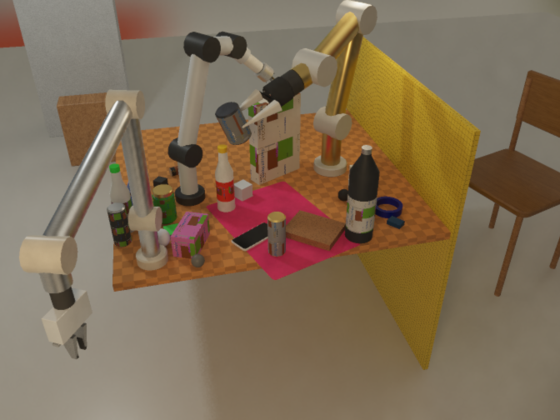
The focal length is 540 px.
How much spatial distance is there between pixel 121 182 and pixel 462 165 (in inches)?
40.42

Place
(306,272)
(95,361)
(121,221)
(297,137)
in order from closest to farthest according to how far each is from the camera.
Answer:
1. (121,221)
2. (297,137)
3. (95,361)
4. (306,272)

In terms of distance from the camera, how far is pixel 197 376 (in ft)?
6.788

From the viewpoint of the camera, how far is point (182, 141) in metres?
1.760

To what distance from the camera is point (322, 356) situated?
2.145 metres

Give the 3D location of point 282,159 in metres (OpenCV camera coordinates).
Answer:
(0.011, -0.186, 1.996)

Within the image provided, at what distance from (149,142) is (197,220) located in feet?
2.439

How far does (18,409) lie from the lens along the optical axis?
76.88 inches

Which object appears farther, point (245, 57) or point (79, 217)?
point (245, 57)

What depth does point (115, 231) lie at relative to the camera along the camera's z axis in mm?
1636

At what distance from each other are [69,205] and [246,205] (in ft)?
2.825

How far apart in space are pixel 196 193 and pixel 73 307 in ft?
2.776

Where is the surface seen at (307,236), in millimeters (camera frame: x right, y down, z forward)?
(86, 81, 1675)

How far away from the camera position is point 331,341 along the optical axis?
2.210 meters

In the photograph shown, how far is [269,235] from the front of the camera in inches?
62.66

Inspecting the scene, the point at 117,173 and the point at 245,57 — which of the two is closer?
the point at 117,173

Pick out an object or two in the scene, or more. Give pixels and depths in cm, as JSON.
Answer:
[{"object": "can", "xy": [119, 224], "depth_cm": 162.4}, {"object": "phone", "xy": [252, 237], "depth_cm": 169.5}, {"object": "bottle", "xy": [362, 197], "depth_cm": 158.9}]

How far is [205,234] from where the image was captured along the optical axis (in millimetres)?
1683
